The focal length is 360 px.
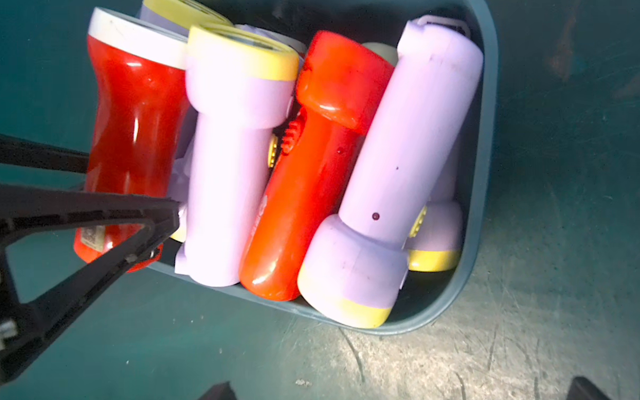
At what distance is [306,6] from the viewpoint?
8.17 inches

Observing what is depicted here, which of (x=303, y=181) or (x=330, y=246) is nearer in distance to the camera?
(x=330, y=246)

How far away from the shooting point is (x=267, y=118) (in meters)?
0.18

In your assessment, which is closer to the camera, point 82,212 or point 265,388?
point 82,212

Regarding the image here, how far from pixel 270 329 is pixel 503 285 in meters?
0.17

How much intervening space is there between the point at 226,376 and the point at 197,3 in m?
0.25

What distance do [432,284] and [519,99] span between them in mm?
113

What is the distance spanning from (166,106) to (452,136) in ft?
0.46

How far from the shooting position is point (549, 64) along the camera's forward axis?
0.18 metres

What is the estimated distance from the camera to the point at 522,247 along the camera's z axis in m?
0.19

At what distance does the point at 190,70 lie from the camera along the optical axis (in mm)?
175

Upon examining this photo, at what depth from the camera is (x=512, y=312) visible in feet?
0.61

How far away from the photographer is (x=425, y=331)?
0.705ft

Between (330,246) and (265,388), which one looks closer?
(330,246)

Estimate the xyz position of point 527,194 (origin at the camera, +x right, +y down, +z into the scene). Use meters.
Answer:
(0.119, -0.003, 0.185)

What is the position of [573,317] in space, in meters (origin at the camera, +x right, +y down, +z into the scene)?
(0.139, 0.060, 0.170)

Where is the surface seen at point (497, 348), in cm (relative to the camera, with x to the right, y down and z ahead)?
(10.5, 8.1, 19.1)

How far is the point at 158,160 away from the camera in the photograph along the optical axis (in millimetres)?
201

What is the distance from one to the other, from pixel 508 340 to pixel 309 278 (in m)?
0.12

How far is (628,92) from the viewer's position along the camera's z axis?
0.16 metres

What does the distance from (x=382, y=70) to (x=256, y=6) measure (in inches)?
3.64

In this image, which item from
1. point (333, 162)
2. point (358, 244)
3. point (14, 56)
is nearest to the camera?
point (358, 244)

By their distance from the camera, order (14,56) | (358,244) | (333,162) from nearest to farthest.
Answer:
1. (358,244)
2. (333,162)
3. (14,56)
